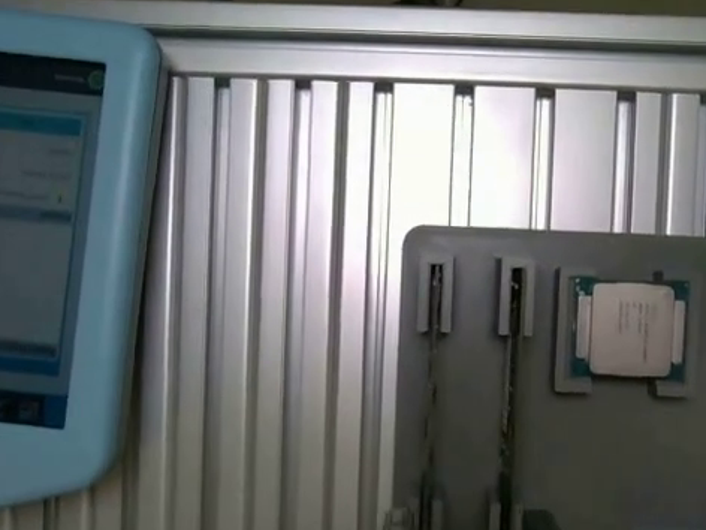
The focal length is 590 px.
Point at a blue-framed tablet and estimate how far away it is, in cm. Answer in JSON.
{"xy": [54, 96], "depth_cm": 26.1}
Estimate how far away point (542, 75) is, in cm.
28.8
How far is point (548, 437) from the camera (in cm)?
28.2
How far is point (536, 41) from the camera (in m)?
0.29
